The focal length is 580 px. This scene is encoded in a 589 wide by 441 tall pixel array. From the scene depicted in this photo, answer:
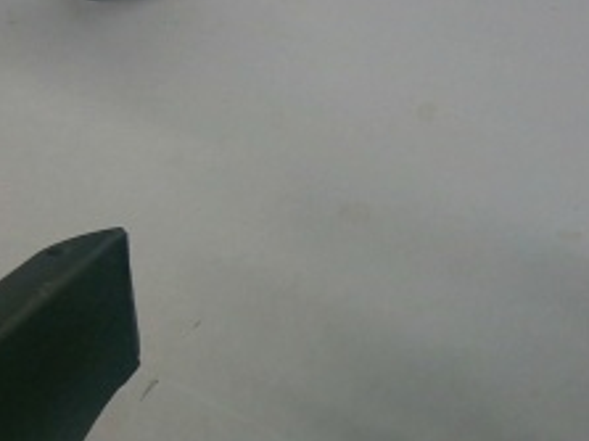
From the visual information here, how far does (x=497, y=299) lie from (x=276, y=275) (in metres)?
0.060

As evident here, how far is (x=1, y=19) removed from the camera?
25.7 cm

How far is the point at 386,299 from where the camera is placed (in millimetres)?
150

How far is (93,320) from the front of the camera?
84 mm

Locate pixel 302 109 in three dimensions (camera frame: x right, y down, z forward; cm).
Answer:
(0.3, -3.7, 19.4)

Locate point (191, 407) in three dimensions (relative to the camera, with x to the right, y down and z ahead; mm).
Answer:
(-25, 46, 145)

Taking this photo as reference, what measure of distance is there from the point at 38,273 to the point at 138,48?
16.7cm

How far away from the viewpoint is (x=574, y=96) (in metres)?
0.175

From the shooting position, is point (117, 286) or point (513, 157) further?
point (513, 157)

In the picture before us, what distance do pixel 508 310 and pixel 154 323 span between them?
3.68 inches

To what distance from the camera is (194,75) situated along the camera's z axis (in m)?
0.214

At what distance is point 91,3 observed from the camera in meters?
0.252

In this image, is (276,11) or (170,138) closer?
(170,138)

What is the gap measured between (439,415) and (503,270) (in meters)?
0.042

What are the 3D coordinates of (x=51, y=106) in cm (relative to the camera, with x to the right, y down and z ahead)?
(-8.7, -4.1, 21.8)

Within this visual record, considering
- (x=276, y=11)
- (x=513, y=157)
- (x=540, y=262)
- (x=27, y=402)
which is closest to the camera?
(x=27, y=402)

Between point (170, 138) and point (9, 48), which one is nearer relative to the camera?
point (170, 138)

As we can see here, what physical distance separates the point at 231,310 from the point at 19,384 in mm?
89

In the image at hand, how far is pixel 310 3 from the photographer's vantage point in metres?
0.226

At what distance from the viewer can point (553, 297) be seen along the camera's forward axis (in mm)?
141

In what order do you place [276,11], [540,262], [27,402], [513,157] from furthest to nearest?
[276,11] → [513,157] → [540,262] → [27,402]

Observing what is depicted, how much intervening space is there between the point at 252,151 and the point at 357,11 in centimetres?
7.6

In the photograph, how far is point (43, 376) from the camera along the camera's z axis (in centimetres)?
7.4
